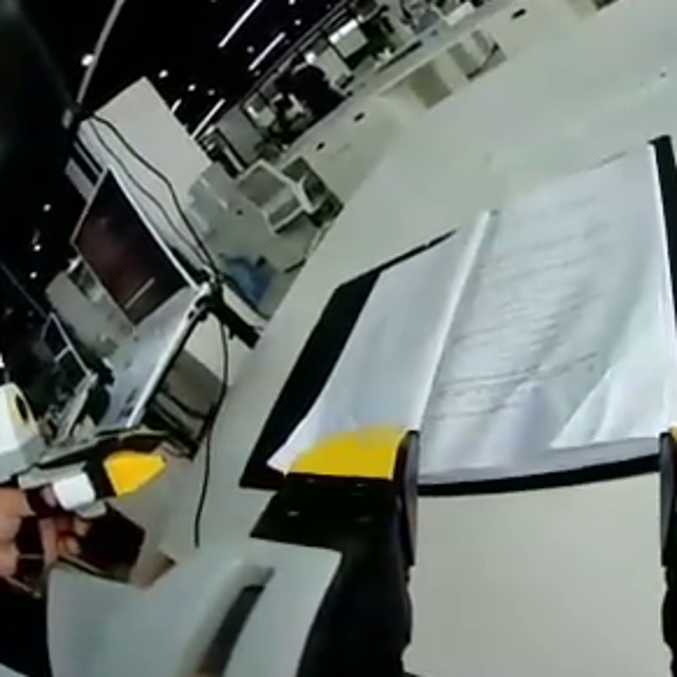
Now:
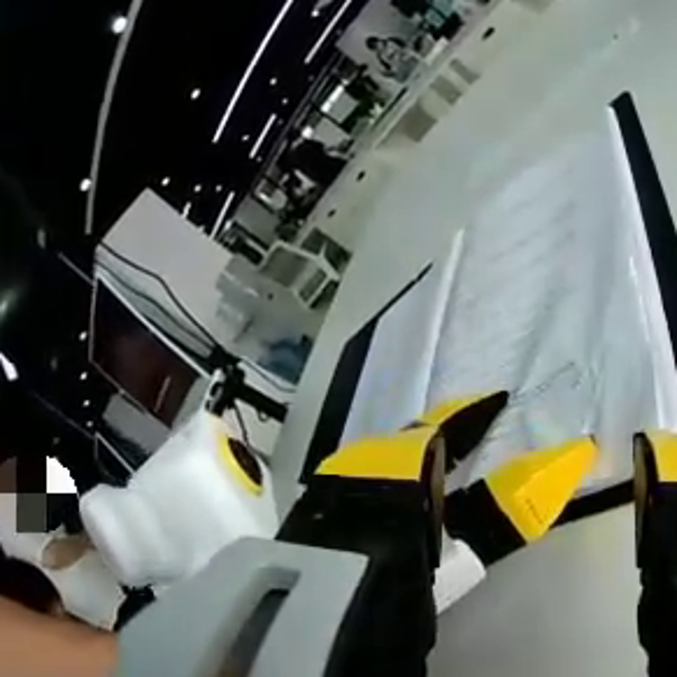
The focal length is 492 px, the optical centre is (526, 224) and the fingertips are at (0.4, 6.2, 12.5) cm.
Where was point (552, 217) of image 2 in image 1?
[585, 230]
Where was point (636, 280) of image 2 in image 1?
[658, 302]
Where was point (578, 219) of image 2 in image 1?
[610, 238]
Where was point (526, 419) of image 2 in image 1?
[543, 394]
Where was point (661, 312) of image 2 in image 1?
[674, 331]
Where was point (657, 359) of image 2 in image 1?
[666, 368]
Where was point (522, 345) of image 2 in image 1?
[545, 332]
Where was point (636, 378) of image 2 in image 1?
[647, 379]
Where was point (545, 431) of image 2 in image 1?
[560, 406]
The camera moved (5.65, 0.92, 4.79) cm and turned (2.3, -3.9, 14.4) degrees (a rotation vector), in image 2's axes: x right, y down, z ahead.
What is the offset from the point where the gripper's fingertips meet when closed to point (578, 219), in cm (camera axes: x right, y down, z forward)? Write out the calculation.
Same point in image 1: (610, 238)
Lens distortion: small
With the camera's turn undone = (610, 238) rotated by (-2.3, 3.9, -14.4) degrees = (648, 232)
Disparity in x = 648 - 578 = 70 px
Pixels from centre = 648 - 526 = 122 px
Depth = (focal length · move right - pixels from centre · move ahead) / disparity = (492 · 5.65 - 122 · 4.79) / 70 = (2779.8 - 584.38) / 70 = 2195.42 / 70 = 31.4 cm
Right of the camera = (x - centre x) · depth / focal length = (578 - 526) · 31.4 / 492 = 3.3 cm
Down from the camera = (y - centre y) · depth / focal length = (219 - 224) · 31.4 / 492 = -0.3 cm
Offset = (right, down, depth) - fingertips = (3.3, -0.3, 31.4) - (0.4, 6.2, 12.5) = (2.9, -6.5, 18.9) cm
Would the fingertips close on that exact spot? no
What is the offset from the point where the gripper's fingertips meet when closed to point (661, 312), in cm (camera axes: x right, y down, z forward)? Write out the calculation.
Same point in image 1: (674, 331)
Lens distortion: too large to triangulate
Estimated depth ≈ 20.9 cm
Right of the camera ≈ 6.0 cm
Down from the camera ≈ 3.9 cm
Offset = (right, down, depth) - fingertips = (6.0, 3.9, 20.9) - (0.4, 6.2, 12.5) = (5.6, -2.3, 8.4) cm
Would the fingertips close on that exact spot? no
